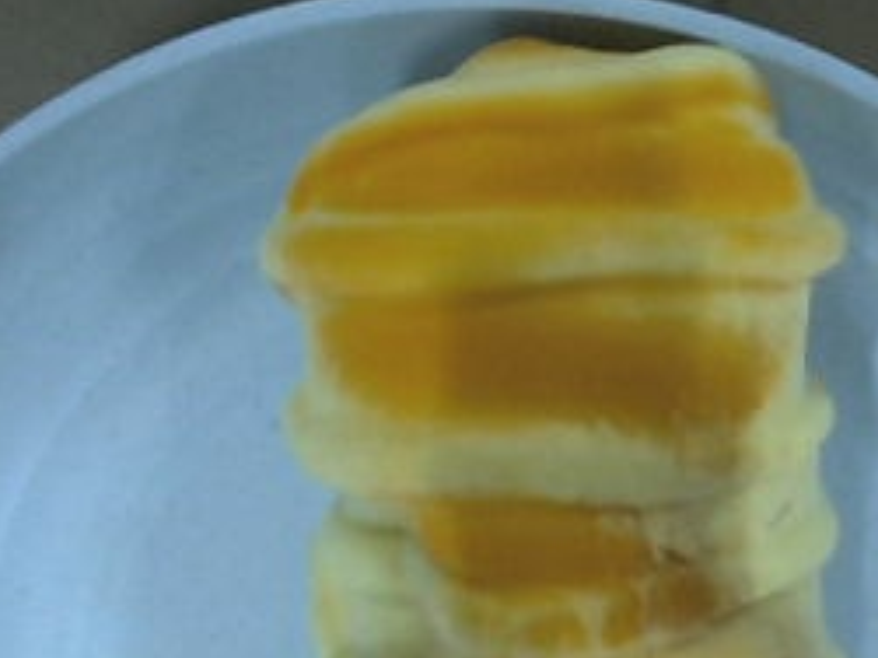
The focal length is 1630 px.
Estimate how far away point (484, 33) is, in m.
0.199
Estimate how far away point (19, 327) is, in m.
0.212
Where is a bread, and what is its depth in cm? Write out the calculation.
Pixel: (550, 365)
Edge pixels: (324, 528), (834, 513)
Size in pixels = √((834 - 324)² + (528 - 513)²) = 510 px
Actual size ≈ 5.9 cm
Depth = focal length · actual size / size in pixels = 1630 · 5.9 / 510 = 18.9 cm
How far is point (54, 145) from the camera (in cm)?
19.8
